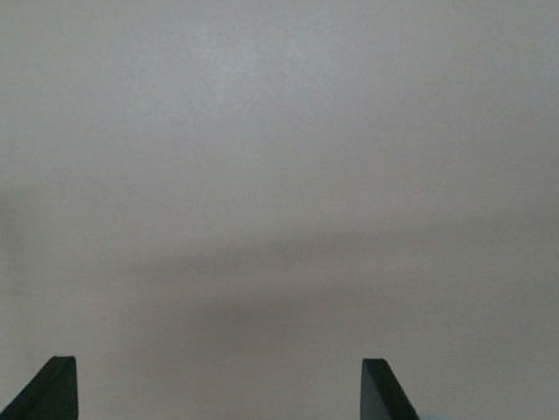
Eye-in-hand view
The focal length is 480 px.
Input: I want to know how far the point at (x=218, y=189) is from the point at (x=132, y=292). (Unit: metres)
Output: 0.165 metres
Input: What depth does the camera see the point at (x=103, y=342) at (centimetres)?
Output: 59.1 centimetres
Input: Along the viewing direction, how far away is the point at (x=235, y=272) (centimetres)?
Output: 58.5 centimetres
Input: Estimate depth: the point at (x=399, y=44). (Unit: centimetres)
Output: 55.0 centimetres
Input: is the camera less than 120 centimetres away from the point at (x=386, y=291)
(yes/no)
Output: Yes
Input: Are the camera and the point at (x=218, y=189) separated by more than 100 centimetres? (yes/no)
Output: No
